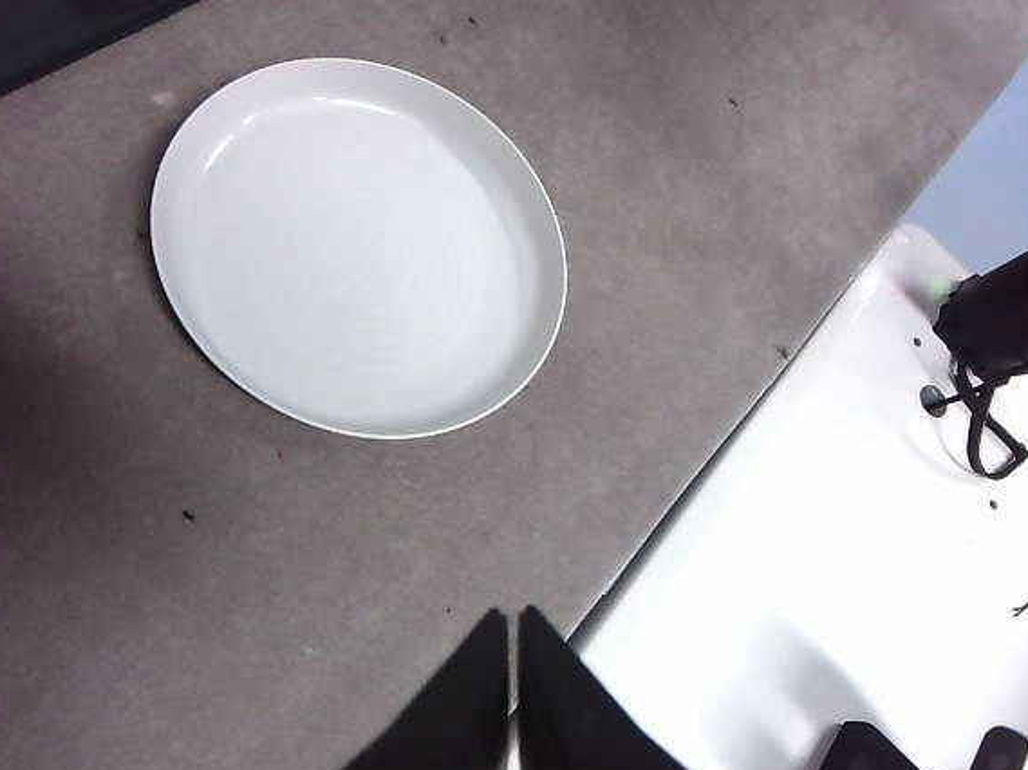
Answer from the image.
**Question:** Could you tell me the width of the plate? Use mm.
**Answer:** Approximately 188 mm.

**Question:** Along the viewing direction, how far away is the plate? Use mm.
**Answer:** Depth: 382 mm.

